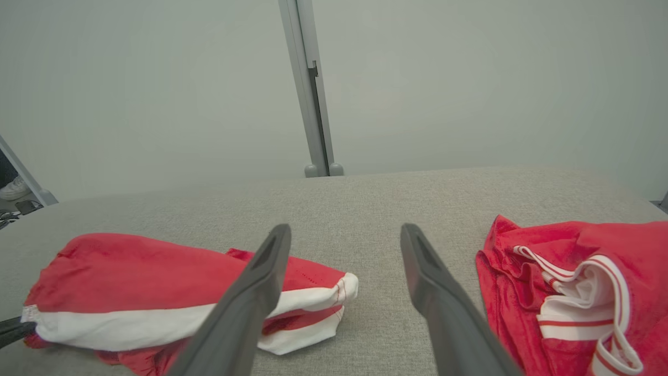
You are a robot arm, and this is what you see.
how far away is the point at (497, 152) from the camera in this shot
Answer in a sentence.
The photo places the point at (497, 152) at a depth of 0.72 metres.
please estimate depth for the point at (158, 369)
Answer in a sentence.
The point at (158, 369) lies at roughly 0.19 metres from the camera.
What's the distance from my viewpoint to the garment at pixel (137, 272)? Answer in a sentence.
The camera is separated from the garment at pixel (137, 272) by 0.22 metres.
The point at (495, 133) — depth? Answer in a sentence.
The photo places the point at (495, 133) at a depth of 0.70 metres.
For the point at (189, 167) and the point at (137, 229), how much farther from the camera is the first? Answer in a sentence.
With the point at (137, 229) set to zero depth, the point at (189, 167) sits at 0.47 metres.
Guess how far the point at (346, 366) is from the lens. Answer in a sentence.
The point at (346, 366) has a depth from the camera of 0.19 metres.
The point at (222, 329) — depth? Answer in a sentence.
The camera is separated from the point at (222, 329) by 0.06 metres.
